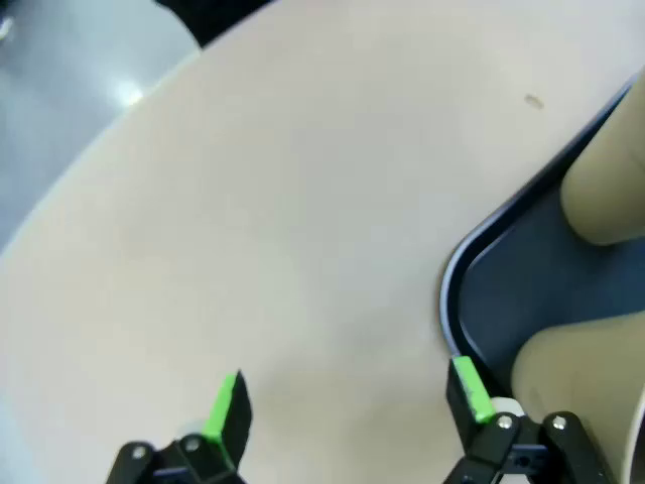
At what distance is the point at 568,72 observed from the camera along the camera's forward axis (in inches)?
9.44

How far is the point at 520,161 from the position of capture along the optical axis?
23.7 centimetres

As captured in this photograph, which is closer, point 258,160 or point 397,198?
point 397,198

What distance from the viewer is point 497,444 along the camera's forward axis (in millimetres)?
76

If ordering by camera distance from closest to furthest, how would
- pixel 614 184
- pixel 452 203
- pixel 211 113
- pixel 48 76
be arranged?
pixel 614 184 → pixel 452 203 → pixel 211 113 → pixel 48 76

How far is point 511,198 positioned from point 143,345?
30.2cm

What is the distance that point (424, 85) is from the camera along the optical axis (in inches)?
10.29

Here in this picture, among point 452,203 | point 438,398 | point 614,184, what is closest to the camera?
point 614,184

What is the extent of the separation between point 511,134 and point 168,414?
34.2cm

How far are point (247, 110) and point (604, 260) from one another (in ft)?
0.995

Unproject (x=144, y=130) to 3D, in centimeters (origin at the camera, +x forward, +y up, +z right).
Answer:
(30.8, 11.1, -16.8)

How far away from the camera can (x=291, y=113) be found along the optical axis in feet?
0.914

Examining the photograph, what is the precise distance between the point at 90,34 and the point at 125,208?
6.316 feet

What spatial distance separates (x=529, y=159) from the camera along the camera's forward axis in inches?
9.28

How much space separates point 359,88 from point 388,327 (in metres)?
0.182

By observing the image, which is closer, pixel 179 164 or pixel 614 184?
pixel 614 184

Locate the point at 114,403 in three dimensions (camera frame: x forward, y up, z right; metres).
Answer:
(0.265, -0.136, -0.181)

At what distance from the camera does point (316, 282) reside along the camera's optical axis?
0.251m

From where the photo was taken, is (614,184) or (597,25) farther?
(597,25)

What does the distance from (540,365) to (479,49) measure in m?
0.247

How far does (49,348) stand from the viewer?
0.951 feet

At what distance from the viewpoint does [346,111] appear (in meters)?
0.270

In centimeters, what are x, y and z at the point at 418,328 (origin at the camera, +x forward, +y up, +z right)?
(23.2, -5.3, 6.4)
